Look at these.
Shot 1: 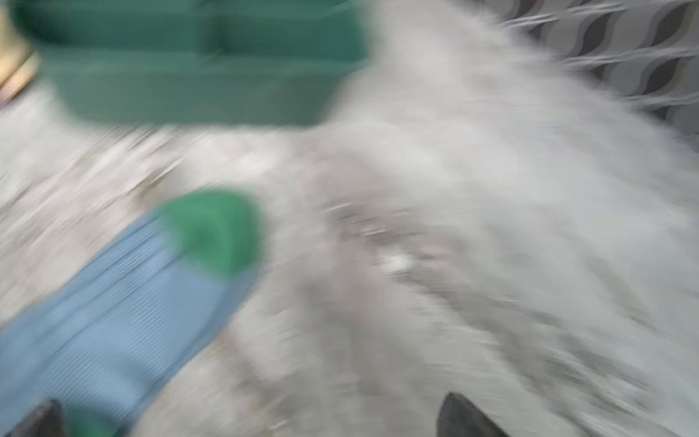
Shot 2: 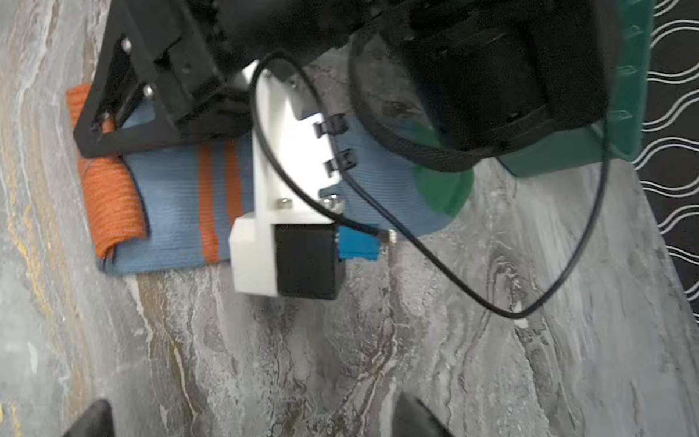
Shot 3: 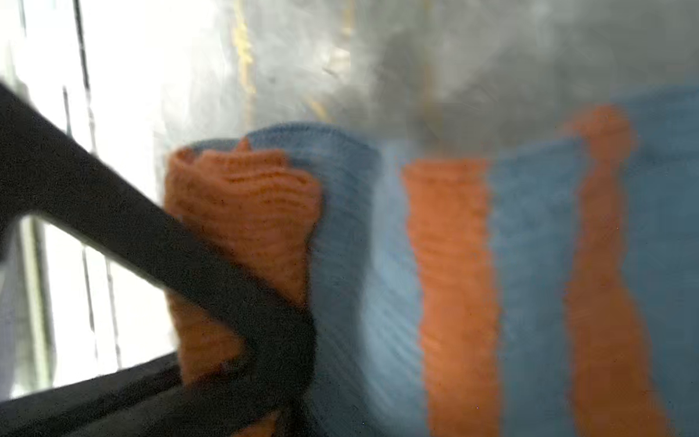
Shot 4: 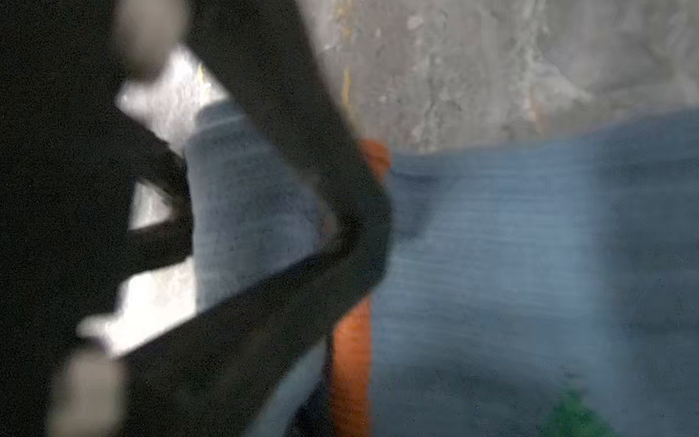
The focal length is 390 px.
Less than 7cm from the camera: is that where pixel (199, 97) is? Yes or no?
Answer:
No
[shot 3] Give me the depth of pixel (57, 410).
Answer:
5.7cm
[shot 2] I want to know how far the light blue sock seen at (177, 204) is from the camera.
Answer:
20.6cm
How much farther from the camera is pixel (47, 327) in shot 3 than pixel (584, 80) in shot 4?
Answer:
6.3cm
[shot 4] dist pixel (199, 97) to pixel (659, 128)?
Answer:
10.5cm
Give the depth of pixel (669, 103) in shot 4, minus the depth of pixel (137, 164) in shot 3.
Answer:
-3.3cm
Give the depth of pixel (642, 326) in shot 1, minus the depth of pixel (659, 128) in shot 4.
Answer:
30.2cm
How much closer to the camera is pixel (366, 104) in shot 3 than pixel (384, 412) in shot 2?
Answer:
18.4cm
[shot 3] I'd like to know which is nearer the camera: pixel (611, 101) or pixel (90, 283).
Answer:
Pixel (611, 101)
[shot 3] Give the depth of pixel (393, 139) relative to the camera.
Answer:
8.6cm
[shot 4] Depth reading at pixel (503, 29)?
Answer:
9.6cm
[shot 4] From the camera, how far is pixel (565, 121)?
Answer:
9.4cm
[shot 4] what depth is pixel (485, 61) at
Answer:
9.7cm
